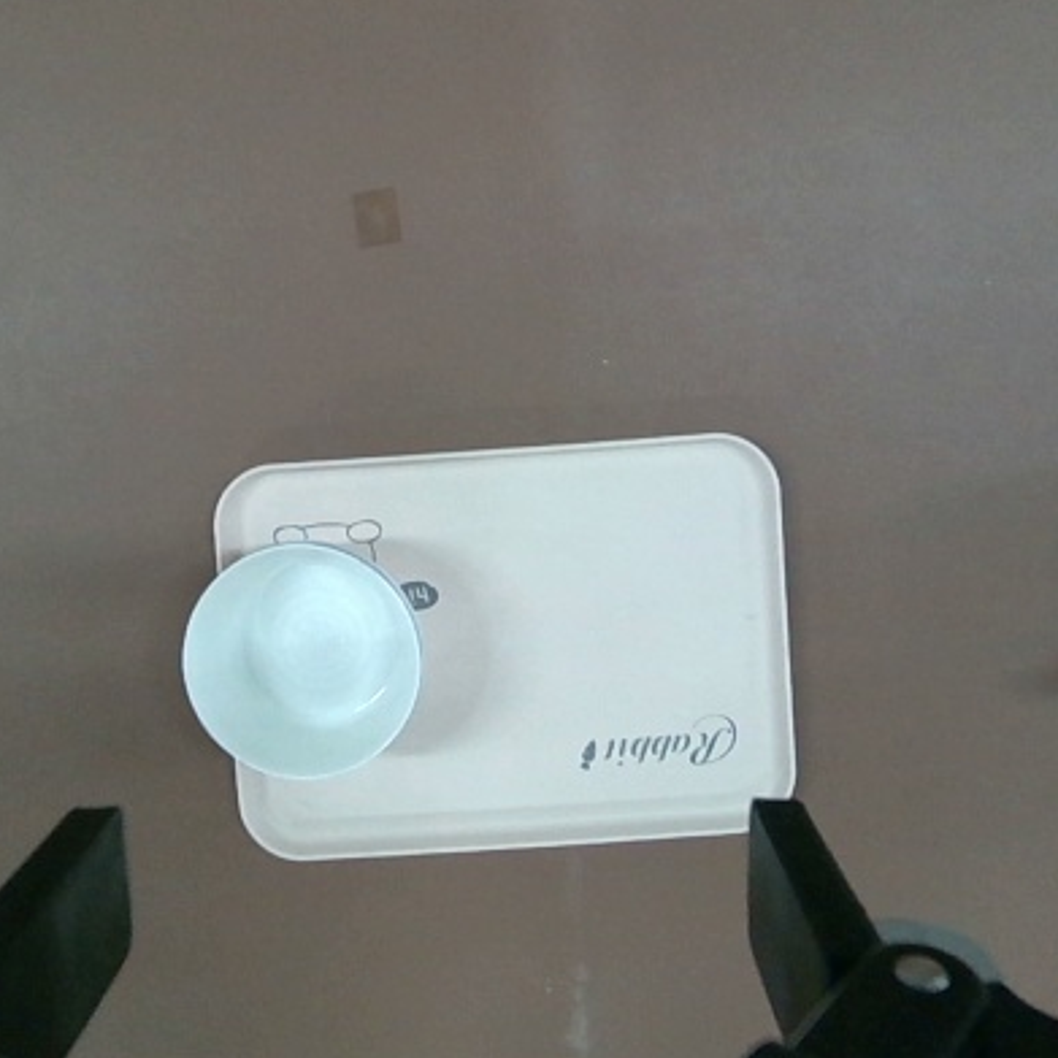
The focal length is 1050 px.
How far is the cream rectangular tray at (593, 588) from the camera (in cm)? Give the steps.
Actual size ~ 22.0 cm
Edges: (493, 452), (521, 846)
Size in pixels = sqrt((521 - 493)**2 + (846 - 452)**2) = 395 px
Depth = focal length * actual size / size in pixels = 1050 * 22.0 / 395 = 58.5 cm
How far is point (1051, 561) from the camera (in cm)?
57.0
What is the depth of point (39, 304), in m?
0.575
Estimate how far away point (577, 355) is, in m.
0.570
